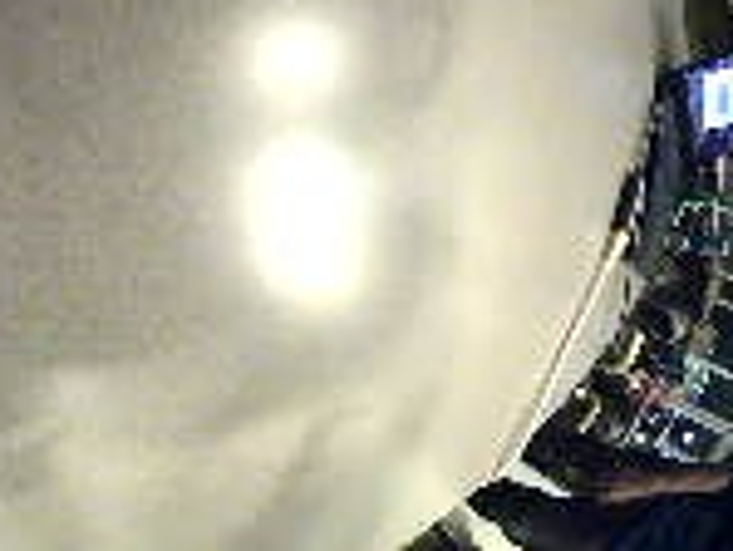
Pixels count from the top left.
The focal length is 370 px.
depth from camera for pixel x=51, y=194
61 mm
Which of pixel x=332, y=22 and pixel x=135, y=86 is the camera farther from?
Pixel x=332, y=22
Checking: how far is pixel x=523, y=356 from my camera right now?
280 mm
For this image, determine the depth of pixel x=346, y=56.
99 mm
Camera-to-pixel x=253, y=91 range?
84 mm
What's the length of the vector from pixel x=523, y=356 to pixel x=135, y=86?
295 mm
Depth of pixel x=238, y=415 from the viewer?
120 mm
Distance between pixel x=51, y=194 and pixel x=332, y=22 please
89 mm
